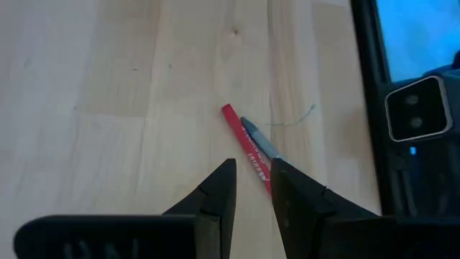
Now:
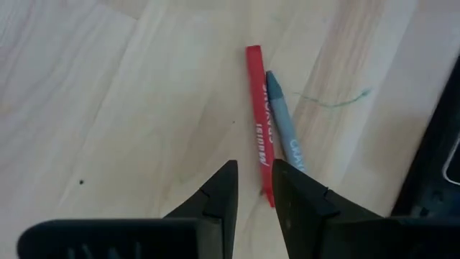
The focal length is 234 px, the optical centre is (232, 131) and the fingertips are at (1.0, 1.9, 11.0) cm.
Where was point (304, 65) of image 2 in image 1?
[263, 105]
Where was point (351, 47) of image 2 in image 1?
[289, 83]
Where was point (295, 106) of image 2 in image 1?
[270, 133]
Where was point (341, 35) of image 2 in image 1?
[279, 78]
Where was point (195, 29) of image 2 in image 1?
[184, 108]
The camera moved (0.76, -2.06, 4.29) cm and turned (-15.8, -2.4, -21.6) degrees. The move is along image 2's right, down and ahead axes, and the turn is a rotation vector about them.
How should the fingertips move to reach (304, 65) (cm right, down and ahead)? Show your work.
Same point in image 1: (263, 105)
Lens distortion: small
With the camera's turn undone = (263, 105) rotated by (15.8, 2.4, 21.6) degrees = (296, 54)
Parallax in y = 54 - 65 = -11 px
Pixels from centre = 54 - 131 = -77 px
Depth = (focal length · move down - pixels from centre · move ahead) / parallax = (234 · (-2.06) - (-77) · 4.29) / (-11) = (-482.04 - (-330.33)) / (-11) = -151.71 / (-11) = 13.8 cm
Right of the camera = (x - centre x) · depth / focal length = (304 - 232) · 13.8 / 234 = 4.2 cm
Down from the camera = (y - centre y) · depth / focal length = (65 - 131) · 13.8 / 234 = -3.9 cm
From the fingertips = (right, down, depth) - fingertips = (4.2, -3.9, 13.8) - (1.0, 1.9, 11.0) = (3.2, -5.8, 2.8) cm
Would closing now pinch that exact spot? no
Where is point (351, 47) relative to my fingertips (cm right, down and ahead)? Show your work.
Same point in image 1: (289, 83)
Lens distortion: small
With the camera's turn undone = (289, 83) rotated by (15.8, 2.4, 21.6) degrees = (333, 40)
Parallax in x = 333 - 351 = -18 px
Pixels from centre = 333 - 232 = 101 px
Depth = (focal length · move right - pixels from centre · move ahead) / parallax = (234 · 0.76 - 101 · 4.29) / (-18) = (177.84 - 433.29) / (-18) = -255.45 / (-18) = 14.2 cm
Right of the camera ≈ 7.4 cm
Down from the camera ≈ -5.2 cm
From the fingertips = (right, down, depth) - fingertips = (7.4, -5.2, 14.2) - (1.0, 1.9, 11.0) = (6.4, -7.1, 3.2) cm
Would closing now pinch that exact spot? no
